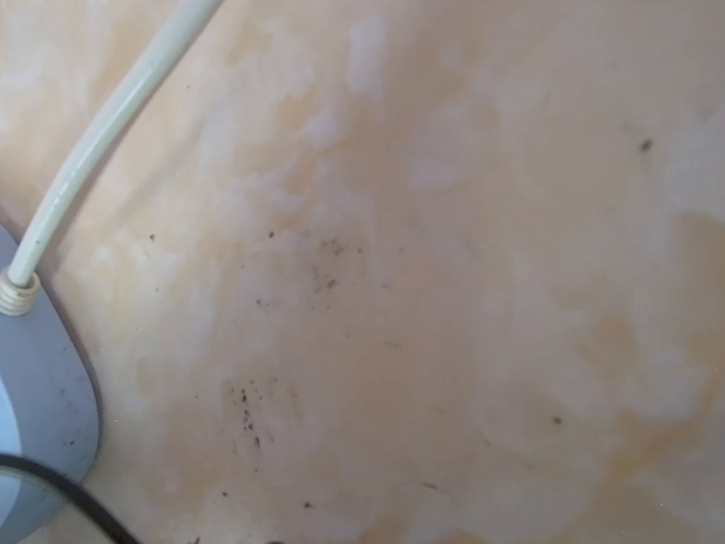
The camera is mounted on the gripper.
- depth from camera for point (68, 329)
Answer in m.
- 0.132 meters.
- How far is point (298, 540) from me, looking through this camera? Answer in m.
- I'd say 0.107 meters.
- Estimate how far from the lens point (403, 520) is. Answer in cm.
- Maybe 9.7 centimeters.
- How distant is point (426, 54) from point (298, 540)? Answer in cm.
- ~9.9 centimeters
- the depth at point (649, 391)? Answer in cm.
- Estimated at 8.2 centimeters.
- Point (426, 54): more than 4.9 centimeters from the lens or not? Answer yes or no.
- yes
